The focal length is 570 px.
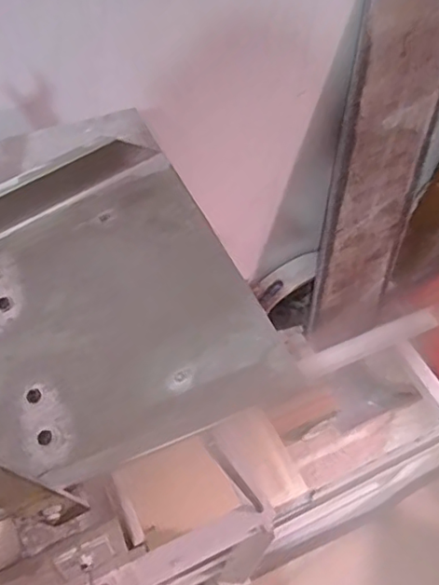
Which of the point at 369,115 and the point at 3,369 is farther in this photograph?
the point at 369,115

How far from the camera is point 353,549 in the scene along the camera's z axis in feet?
4.853

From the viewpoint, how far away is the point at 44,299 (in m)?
0.558

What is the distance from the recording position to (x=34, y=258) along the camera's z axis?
0.584 metres

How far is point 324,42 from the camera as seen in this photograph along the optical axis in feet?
3.392

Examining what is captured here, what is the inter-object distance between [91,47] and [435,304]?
4.257 feet

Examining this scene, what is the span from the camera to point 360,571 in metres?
1.466

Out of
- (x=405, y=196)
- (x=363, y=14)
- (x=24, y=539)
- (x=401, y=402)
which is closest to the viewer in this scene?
(x=24, y=539)

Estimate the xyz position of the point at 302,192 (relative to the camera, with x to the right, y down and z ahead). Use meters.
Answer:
(0.207, -0.251, 1.421)

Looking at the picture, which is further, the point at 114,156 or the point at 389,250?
the point at 389,250

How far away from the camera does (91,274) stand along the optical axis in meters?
0.564

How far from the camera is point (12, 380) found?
0.520m

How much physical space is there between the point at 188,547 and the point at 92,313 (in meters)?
0.441

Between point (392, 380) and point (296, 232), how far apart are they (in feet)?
1.781

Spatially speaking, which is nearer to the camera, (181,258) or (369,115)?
(181,258)

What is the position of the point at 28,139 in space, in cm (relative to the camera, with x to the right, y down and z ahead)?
(-25.3, -20.3, 74.5)

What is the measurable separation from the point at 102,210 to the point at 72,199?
41 mm

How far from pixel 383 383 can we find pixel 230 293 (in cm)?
129.8

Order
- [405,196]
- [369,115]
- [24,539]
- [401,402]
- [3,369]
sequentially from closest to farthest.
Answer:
1. [3,369]
2. [24,539]
3. [369,115]
4. [405,196]
5. [401,402]

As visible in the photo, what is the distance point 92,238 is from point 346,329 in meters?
1.312

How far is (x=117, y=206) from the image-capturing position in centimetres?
60.3

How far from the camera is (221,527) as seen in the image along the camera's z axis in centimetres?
84.2

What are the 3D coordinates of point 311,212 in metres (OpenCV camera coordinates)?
(0.239, -0.207, 1.474)
